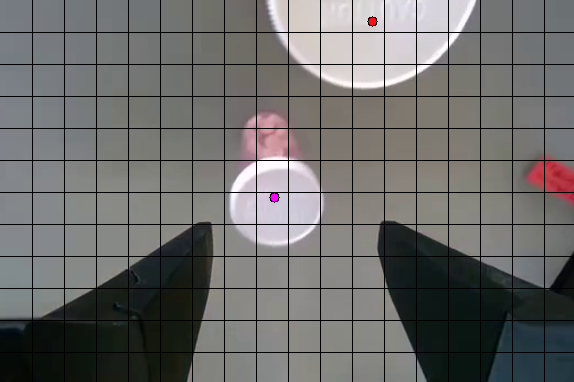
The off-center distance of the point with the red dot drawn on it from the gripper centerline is 0.012 m right.
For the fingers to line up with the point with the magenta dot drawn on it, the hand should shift 0.009 m left.
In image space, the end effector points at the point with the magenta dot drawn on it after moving up.
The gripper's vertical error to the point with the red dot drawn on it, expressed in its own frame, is 0.061 m up.
